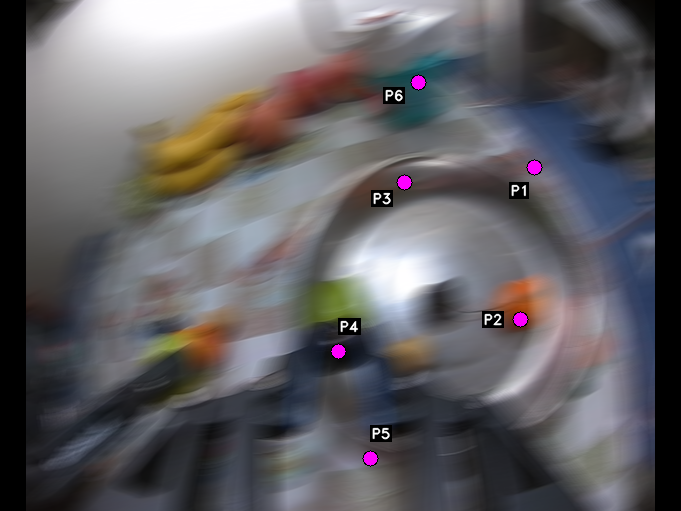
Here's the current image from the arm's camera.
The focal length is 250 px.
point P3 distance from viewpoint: 210 mm
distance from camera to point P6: 209 mm
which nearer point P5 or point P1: Point P5
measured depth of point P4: 110 mm
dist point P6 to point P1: 149 mm
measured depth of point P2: 133 mm
